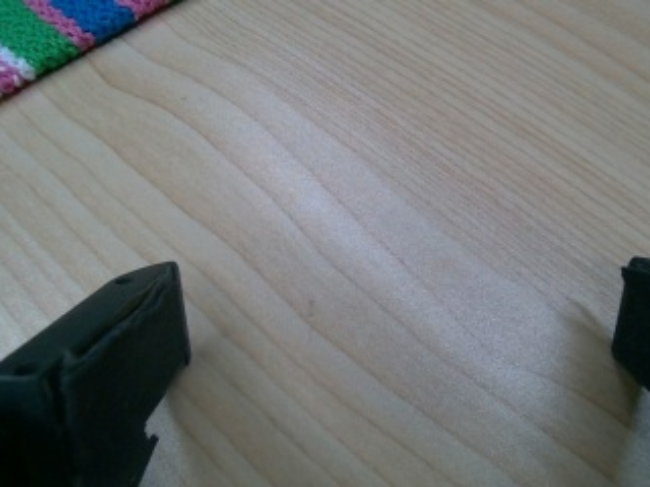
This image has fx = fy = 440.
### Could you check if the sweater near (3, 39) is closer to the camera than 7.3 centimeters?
No

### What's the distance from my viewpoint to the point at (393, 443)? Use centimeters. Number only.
8.9

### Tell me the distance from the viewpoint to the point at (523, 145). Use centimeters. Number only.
11.9

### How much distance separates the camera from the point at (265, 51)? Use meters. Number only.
0.142

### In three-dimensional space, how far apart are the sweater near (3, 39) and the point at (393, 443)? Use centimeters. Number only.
15.9

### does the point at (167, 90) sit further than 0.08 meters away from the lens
Yes

